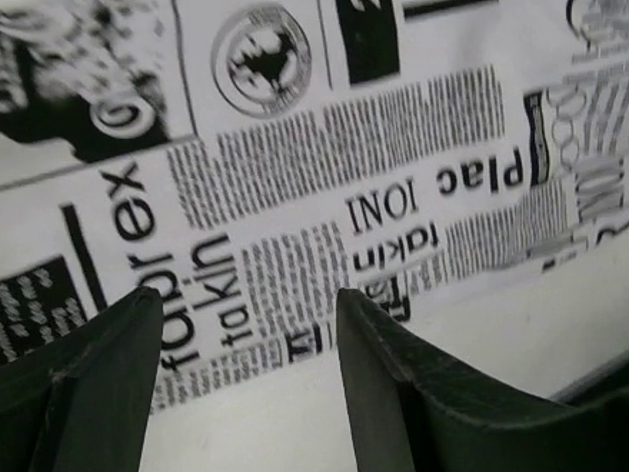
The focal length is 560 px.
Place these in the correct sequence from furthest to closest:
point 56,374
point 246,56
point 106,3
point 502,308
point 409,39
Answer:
point 502,308 > point 409,39 > point 246,56 > point 106,3 > point 56,374

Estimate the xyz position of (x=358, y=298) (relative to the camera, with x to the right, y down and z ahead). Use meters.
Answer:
(0.010, 0.014, 0.132)

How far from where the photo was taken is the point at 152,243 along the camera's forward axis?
0.763ft

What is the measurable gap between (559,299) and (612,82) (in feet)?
0.47

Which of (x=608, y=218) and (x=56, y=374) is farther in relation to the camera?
(x=608, y=218)

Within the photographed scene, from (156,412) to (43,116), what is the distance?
0.14m

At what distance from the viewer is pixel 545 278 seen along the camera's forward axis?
1.236 ft

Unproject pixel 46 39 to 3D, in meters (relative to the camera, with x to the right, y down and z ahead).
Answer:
(-0.098, -0.072, 0.196)

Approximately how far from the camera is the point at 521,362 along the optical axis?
0.39 m

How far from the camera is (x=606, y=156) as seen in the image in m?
0.38

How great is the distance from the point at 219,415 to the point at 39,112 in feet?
0.54

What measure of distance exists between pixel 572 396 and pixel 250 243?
0.30 m

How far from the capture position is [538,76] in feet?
1.08

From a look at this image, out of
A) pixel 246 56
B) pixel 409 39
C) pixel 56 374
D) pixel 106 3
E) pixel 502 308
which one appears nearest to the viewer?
pixel 56 374

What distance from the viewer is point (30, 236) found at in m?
0.21

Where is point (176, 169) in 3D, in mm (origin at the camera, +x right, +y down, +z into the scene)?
(-58, -28, 231)

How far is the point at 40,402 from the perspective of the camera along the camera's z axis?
72 mm

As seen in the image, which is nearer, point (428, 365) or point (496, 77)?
point (428, 365)

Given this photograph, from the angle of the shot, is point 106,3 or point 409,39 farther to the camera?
point 409,39

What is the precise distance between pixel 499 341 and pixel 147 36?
0.28 m

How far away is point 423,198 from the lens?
11.99 inches

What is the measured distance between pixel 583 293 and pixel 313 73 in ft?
0.87

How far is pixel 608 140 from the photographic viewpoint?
377 mm
